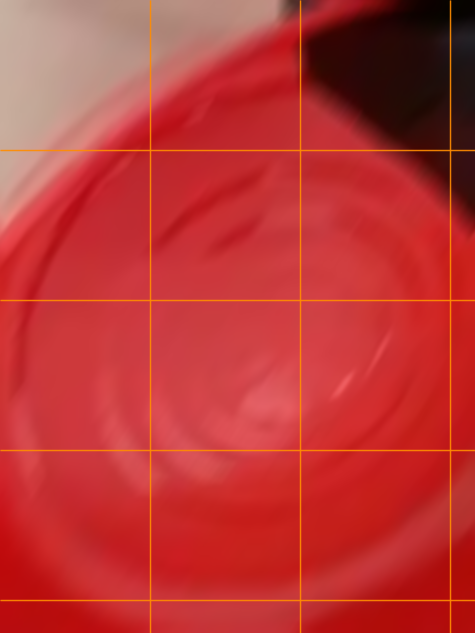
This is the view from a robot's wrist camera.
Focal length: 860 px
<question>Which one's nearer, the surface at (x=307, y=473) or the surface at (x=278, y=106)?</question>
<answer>The closer one is the surface at (x=278, y=106).</answer>
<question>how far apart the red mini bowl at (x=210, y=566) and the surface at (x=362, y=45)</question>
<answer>Estimated: 0.098 metres.</answer>
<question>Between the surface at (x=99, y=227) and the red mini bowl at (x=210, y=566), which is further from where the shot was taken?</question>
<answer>The red mini bowl at (x=210, y=566) is further.</answer>
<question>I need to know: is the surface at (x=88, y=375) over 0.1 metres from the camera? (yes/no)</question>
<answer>yes</answer>
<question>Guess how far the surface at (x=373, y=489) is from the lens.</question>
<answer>That's 0.157 metres.</answer>
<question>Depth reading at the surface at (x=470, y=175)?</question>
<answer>The camera is 0.064 metres from the surface at (x=470, y=175).</answer>
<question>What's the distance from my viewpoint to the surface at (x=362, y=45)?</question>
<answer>The depth is 0.079 metres.</answer>
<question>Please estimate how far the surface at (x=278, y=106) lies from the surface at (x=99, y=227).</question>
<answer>~0.033 metres</answer>
